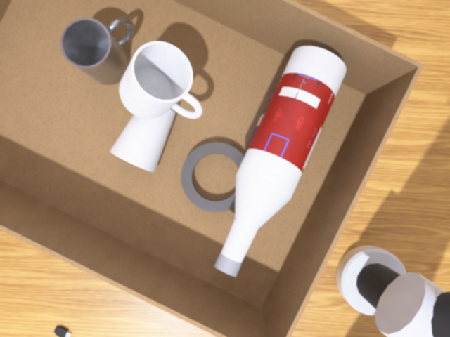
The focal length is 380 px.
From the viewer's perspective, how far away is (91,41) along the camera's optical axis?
0.587 metres

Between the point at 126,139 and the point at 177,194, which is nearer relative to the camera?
the point at 126,139

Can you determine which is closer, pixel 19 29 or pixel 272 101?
pixel 272 101

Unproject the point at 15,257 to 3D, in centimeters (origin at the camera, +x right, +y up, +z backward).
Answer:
(-34.4, -14.6, -61.9)

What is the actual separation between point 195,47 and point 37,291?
477mm

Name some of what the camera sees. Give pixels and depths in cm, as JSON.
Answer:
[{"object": "bottle", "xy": [281, 147], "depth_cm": 45.3}, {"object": "plug", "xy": [62, 331], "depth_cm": 61.1}]

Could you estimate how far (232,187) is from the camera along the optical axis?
2.023ft

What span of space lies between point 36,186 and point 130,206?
0.516ft

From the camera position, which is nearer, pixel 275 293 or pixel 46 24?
pixel 275 293

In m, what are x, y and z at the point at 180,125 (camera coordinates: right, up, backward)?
(-0.073, 0.071, -0.617)

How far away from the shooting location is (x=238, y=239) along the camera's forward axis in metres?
0.458

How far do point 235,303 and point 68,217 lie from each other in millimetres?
295

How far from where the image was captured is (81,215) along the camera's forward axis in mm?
616

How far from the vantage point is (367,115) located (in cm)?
55.7

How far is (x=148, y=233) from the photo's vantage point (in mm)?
616

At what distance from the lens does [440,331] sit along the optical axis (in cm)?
37.9

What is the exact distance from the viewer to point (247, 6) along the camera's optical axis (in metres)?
0.513

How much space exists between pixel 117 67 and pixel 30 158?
0.212 metres
